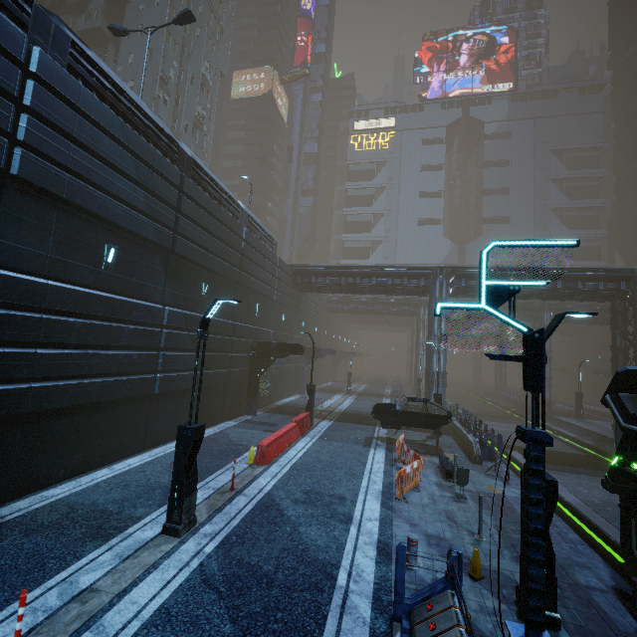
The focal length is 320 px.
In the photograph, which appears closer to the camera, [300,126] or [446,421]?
[446,421]

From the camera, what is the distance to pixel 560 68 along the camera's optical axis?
67.0 meters

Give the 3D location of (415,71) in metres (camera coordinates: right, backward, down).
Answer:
(21.73, -71.31, -55.38)

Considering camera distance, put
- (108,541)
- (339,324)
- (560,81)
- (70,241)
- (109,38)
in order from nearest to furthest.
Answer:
(108,541) < (70,241) < (109,38) < (339,324) < (560,81)

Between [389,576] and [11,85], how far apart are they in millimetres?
14303

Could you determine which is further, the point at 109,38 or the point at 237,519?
the point at 109,38

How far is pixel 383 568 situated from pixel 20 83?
47.3ft

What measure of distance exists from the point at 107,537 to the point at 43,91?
1137 cm

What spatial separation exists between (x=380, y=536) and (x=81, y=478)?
30.5ft

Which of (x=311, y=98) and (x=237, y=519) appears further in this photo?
(x=311, y=98)

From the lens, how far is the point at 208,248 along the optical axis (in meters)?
16.2

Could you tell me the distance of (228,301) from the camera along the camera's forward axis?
7953mm

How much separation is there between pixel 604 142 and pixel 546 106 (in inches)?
513

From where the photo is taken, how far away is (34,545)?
6.74 metres

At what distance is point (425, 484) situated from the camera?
38.3 feet

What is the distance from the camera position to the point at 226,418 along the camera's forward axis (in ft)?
62.9

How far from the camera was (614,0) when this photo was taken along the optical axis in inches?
2569

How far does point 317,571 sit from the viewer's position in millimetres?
6598

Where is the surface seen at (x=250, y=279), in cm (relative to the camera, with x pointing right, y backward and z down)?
(-448, -2091, -258)

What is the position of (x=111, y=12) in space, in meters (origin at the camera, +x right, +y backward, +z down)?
(-22.09, -34.06, -32.73)

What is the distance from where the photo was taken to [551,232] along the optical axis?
61000mm

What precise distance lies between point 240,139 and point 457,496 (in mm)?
65696

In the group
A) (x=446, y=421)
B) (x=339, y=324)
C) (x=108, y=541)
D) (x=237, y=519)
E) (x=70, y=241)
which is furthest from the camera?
(x=339, y=324)
